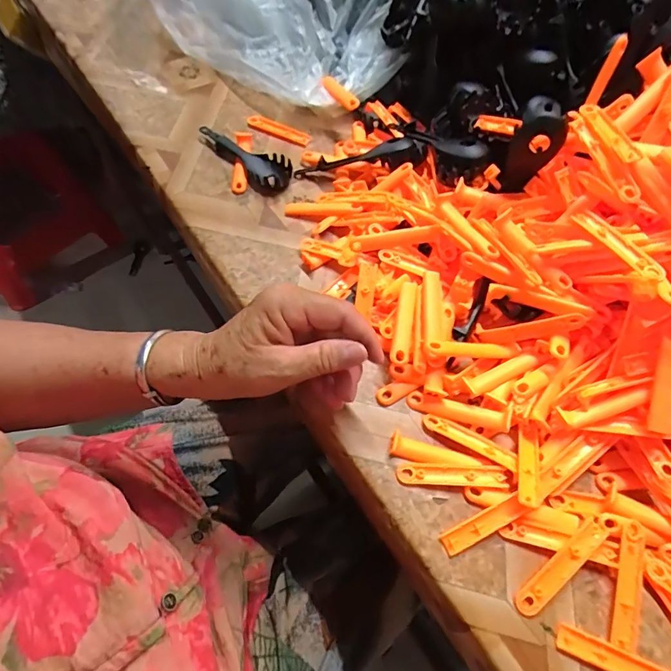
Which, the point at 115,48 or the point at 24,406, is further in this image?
the point at 115,48

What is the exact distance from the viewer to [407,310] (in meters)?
0.351

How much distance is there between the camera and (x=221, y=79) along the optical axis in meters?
0.505

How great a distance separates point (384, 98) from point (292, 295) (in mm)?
346

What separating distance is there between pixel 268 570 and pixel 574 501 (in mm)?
283

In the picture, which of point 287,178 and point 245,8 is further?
point 245,8

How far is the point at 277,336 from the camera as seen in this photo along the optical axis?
28.1 centimetres

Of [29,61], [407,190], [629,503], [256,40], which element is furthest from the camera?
[29,61]

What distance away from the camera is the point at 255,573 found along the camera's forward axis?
41.9cm

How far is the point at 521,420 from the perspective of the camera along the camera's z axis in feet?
1.047

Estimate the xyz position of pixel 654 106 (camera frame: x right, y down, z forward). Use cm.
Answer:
(24.0, -17.2, 32.5)

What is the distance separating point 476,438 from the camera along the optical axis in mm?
323

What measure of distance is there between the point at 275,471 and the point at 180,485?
0.366 ft

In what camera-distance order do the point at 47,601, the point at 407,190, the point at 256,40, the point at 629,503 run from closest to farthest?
the point at 47,601, the point at 629,503, the point at 407,190, the point at 256,40

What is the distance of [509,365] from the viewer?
0.341 meters

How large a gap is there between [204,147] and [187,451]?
32.2 cm

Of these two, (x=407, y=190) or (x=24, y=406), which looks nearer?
(x=24, y=406)

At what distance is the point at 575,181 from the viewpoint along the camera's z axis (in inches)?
13.11

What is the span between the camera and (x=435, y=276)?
35.8cm

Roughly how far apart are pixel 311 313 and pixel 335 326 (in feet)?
0.064

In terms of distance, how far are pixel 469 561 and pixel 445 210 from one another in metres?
0.267

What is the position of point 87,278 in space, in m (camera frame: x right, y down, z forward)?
(-0.718, -0.165, 1.254)

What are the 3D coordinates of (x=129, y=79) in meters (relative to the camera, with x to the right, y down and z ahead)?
(-0.243, -0.302, 0.509)
